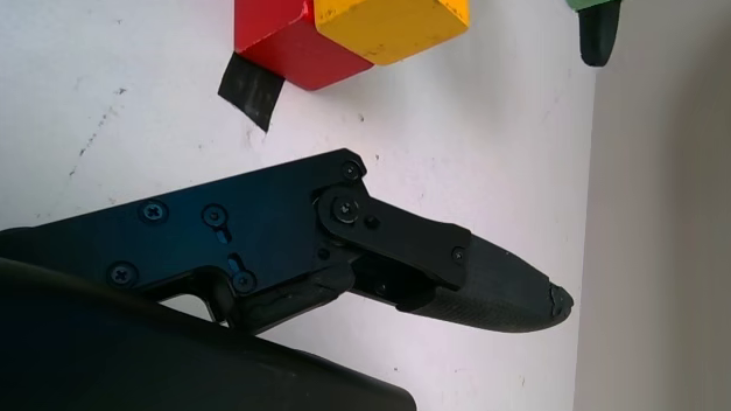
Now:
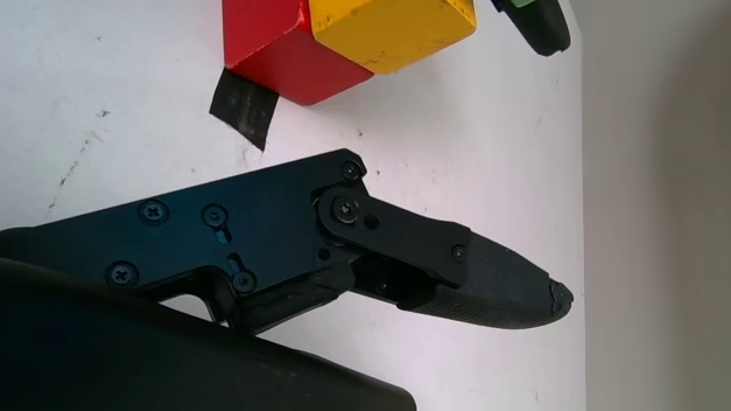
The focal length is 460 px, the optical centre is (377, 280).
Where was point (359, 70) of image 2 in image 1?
[360, 60]
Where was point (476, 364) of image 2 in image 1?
[463, 346]
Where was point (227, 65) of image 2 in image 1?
[237, 50]
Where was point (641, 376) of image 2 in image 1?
[633, 371]
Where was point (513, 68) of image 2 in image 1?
[523, 59]
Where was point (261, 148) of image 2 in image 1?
[265, 130]
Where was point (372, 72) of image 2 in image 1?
[372, 63]
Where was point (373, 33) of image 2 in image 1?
[371, 27]
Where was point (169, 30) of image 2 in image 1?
[183, 15]
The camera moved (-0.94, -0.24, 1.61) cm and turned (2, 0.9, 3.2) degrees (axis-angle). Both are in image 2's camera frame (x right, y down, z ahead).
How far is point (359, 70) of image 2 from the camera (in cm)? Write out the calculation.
Same point in image 1: (360, 60)
Lens distortion: small
With the camera's turn undone = (360, 60) rotated by (-2, -0.9, -3.2) degrees = (341, 81)
Parallax in x = 341 - 359 = -18 px
Pixels from centre = 341 - 377 = -36 px
Depth = (focal length * move right - pixels from centre * move ahead) / parallax = (460 * (-0.94) - (-36) * 1.61) / (-18) = (-432.4 - (-57.96)) / (-18) = -374.44 / (-18) = 20.8 cm
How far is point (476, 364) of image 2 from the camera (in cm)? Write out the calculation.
Same point in image 1: (463, 346)
Lens distortion: small
With the camera's turn undone = (463, 346) rotated by (-2, -0.9, -3.2) degrees = (460, 358)
Parallax in x = 460 - 476 = -16 px
Pixels from centre = 460 - 377 = 83 px
Depth = (focal length * move right - pixels from centre * move ahead) / parallax = (460 * (-0.94) - 83 * 1.61) / (-16) = (-432.4 - 133.63) / (-16) = -566.03 / (-16) = 35.4 cm
